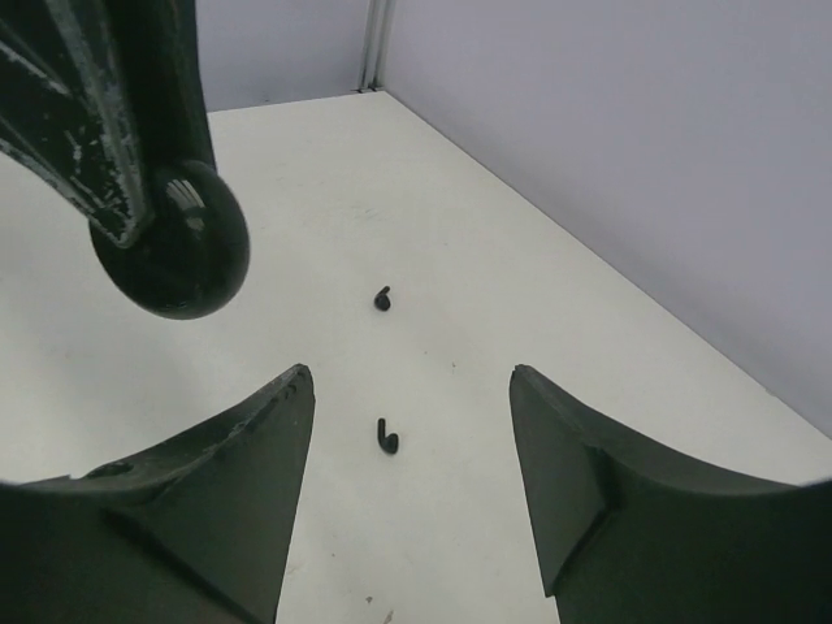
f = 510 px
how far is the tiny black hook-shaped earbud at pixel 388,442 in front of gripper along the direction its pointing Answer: 3.5 inches.
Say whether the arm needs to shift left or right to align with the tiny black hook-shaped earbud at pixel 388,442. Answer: Going by the photo, left.
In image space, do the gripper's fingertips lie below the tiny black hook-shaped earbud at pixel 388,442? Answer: No.
